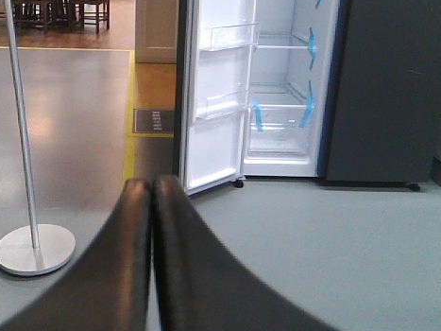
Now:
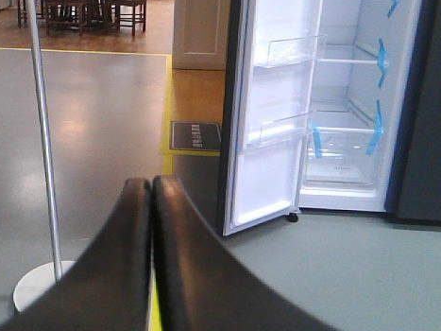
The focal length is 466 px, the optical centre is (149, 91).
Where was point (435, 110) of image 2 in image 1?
[354, 86]
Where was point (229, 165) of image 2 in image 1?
[182, 136]
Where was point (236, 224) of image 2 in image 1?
[189, 188]
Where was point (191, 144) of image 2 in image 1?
[152, 128]
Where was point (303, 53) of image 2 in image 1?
[242, 39]
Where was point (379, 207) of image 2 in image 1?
[311, 173]
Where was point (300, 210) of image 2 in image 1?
[245, 177]
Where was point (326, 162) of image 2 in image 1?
[266, 135]
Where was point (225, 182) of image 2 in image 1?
[178, 151]
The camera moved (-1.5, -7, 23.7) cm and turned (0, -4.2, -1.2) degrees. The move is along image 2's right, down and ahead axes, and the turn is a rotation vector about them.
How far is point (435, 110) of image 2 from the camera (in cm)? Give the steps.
Match in image 1: (354, 86)
Lens distortion: small
Corrected for the turn = (354, 86) rotated by (0, 4.2, 1.2) degrees = (396, 91)
Shift in x = 396 − 435 = -39 px
Pixels from centre = 396 − 149 = 247 px
Depth = (focal length × move right − pixels from centre × move ahead) / shift = (466 × (-1.5) − 247 × 23.7) / (-39) = (-699 − 5853.9) / (-39) = -6552.9 / (-39) = 168.0 cm
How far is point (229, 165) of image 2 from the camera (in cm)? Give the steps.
Match in image 1: (182, 136)
Lens distortion: small
Corrected for the turn = (182, 136) rotated by (0, 4.2, 1.2) degrees = (216, 137)
Shift in y = 137 − 165 = -28 px
Pixels from centre = 137 − 91 = 46 px
Depth = (focal length × move down − pixels from centre × move ahead) / shift = (466 × (-7) − 46 × 23.7) / (-28) = (-3262 − 1090.2) / (-28) = -4352.2 / (-28) = 155.4 cm
